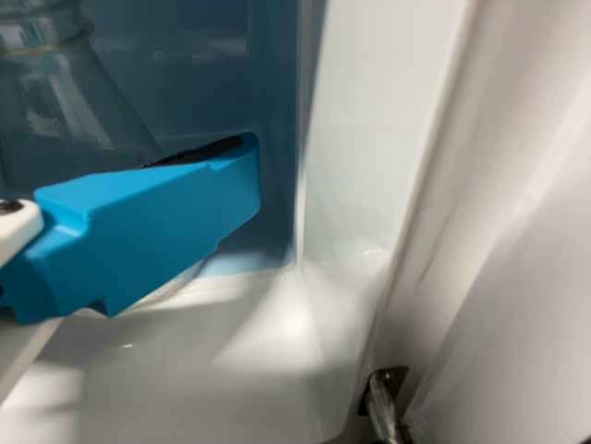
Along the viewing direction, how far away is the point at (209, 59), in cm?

Approx. 24.7 centimetres.

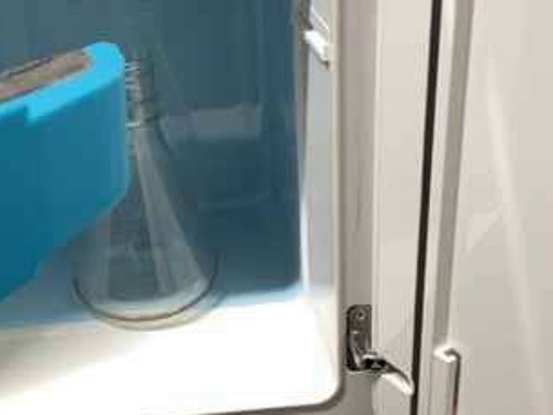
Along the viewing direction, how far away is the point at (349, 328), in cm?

Approx. 35.4 centimetres.

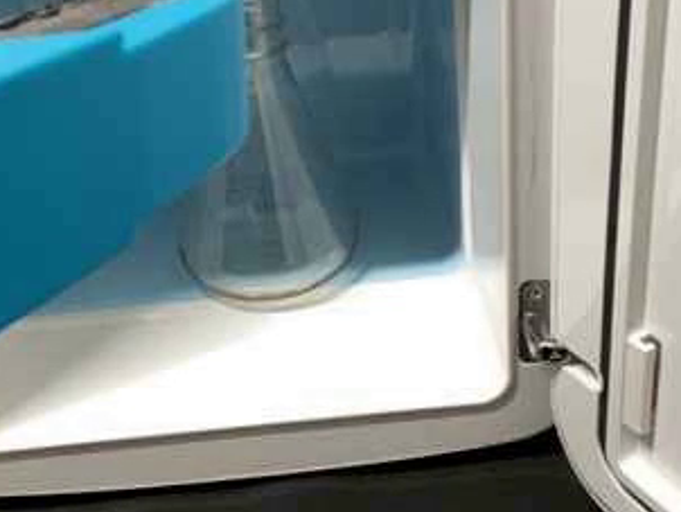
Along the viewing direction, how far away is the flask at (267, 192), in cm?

Approx. 42.5 centimetres.

